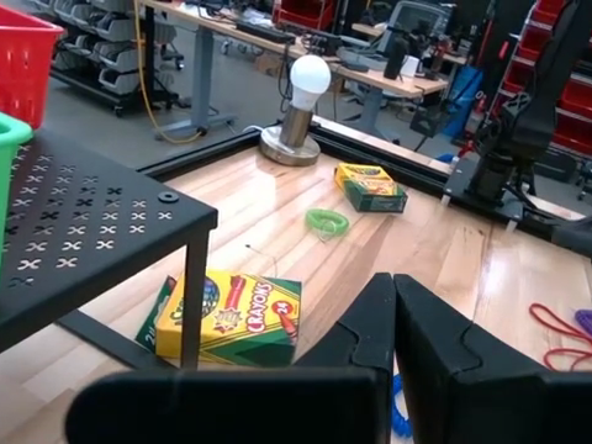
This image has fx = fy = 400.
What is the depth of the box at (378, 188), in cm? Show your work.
True size ~ 9.3 cm
Edges: (338, 185), (403, 191)
Size in pixels = sqrt((403 - 338)**2 + (191 - 185)**2) = 65 px
Distance = focal length * true size / size in pixels = 400 * 9.3 / 65 = 57.2 cm
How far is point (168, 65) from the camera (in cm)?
300.3
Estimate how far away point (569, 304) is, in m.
0.470
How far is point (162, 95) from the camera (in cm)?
282.3
